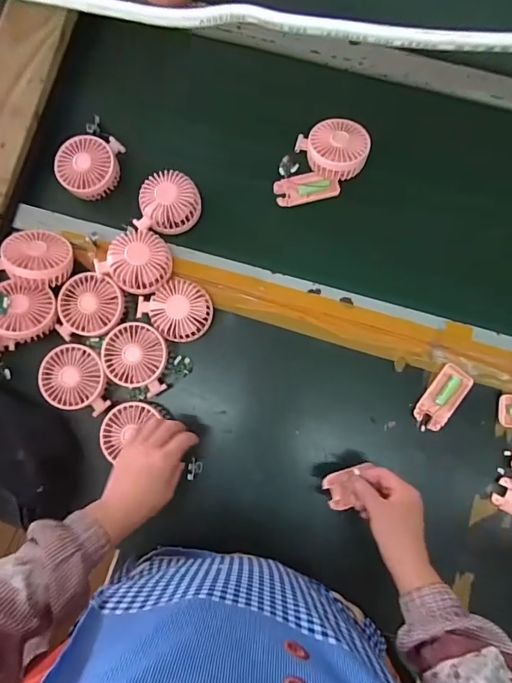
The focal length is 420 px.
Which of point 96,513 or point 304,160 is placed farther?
point 304,160

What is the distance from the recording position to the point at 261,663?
0.235 m

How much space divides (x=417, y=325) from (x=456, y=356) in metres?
0.077

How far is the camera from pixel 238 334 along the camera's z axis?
64.4 centimetres

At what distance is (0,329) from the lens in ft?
1.868

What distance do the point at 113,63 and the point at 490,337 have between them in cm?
72.4

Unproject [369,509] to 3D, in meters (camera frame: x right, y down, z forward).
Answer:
(0.134, 0.198, 0.494)

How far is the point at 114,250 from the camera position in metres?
0.579

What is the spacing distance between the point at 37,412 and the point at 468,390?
1.967 ft

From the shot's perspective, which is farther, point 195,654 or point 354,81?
point 354,81

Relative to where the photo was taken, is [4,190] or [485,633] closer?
[485,633]

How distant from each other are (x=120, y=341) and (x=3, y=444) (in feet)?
0.632

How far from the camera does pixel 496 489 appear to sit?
1.955 feet

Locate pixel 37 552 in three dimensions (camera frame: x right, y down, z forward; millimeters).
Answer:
(-199, 191, 381)

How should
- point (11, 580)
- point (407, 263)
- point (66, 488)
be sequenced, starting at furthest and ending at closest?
point (407, 263)
point (66, 488)
point (11, 580)

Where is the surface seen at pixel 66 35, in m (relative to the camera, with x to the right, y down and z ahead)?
(-0.297, -0.480, 0.658)

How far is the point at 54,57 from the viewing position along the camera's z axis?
0.656 meters

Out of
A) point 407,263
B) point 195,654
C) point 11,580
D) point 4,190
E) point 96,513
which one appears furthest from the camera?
point 407,263

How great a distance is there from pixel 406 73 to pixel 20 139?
24.01 inches

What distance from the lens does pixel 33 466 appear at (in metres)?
0.518

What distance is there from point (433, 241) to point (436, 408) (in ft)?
1.022

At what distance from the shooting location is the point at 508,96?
0.652m

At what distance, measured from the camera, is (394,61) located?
68.1cm
